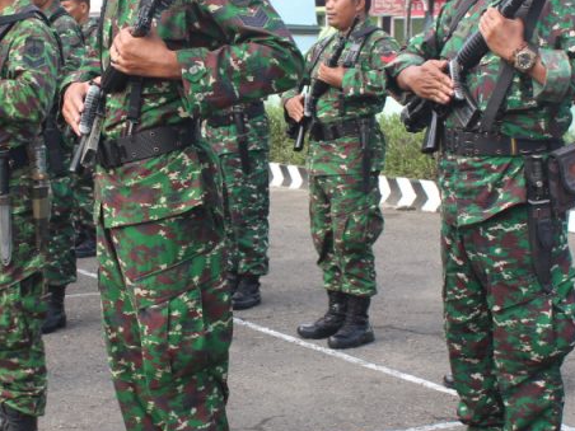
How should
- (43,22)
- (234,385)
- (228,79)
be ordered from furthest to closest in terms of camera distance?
(234,385), (43,22), (228,79)

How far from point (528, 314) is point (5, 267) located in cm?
192

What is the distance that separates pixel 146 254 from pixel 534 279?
1.27 m

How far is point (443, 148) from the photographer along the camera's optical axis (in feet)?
13.8

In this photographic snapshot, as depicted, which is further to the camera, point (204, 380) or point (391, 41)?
point (391, 41)

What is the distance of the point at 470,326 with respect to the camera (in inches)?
164

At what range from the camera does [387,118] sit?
13461 mm

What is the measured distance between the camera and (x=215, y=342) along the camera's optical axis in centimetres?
366

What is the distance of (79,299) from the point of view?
26.0 ft

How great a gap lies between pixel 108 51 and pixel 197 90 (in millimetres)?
432

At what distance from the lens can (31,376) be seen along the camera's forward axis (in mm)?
4612

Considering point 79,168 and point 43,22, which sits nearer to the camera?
point 79,168

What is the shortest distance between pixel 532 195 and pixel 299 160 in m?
10.3

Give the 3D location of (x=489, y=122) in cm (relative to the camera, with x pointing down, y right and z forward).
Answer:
(-30, 65, 400)

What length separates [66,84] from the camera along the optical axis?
4.10 metres

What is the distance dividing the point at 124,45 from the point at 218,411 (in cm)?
113

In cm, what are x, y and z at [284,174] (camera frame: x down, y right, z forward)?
(-47, -4, 1414)

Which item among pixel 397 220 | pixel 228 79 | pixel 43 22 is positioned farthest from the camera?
pixel 397 220

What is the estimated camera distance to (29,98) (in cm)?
428

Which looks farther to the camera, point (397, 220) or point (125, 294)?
point (397, 220)

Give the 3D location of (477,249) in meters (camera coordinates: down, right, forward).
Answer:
(0.11, 0.62, 4.05)

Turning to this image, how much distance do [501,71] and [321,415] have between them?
6.48 ft

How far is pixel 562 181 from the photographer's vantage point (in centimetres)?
398
